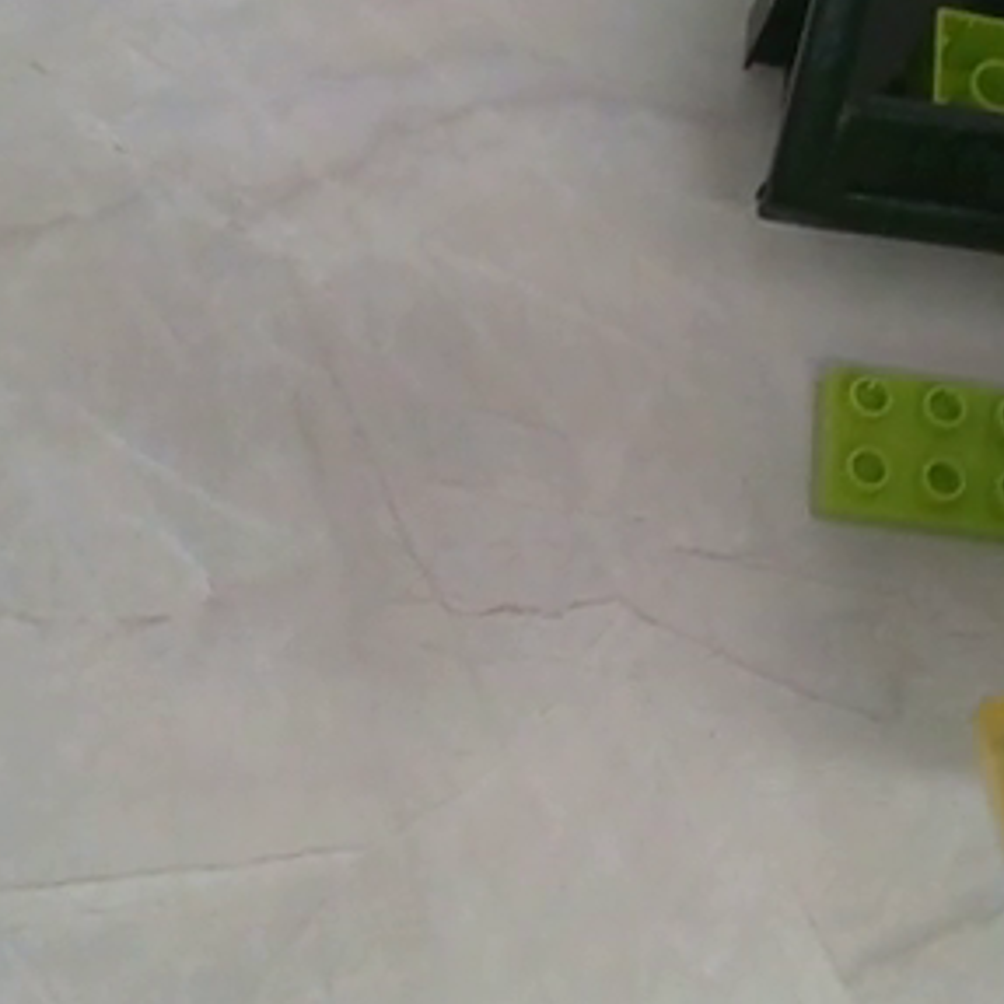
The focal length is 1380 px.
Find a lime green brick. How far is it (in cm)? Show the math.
Location: (949, 456)
Edges: (956, 531), (976, 386)
Size in the image = sqrt((976 - 956)^2 + (531 - 386)^2) = 146 px
Real size ≈ 3.2 cm
Depth = focal length * real size / size in the image = 1380 * 3.2 / 146 = 30.2 cm
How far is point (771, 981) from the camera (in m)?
0.26
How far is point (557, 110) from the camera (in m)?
0.32
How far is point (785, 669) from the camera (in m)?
0.28
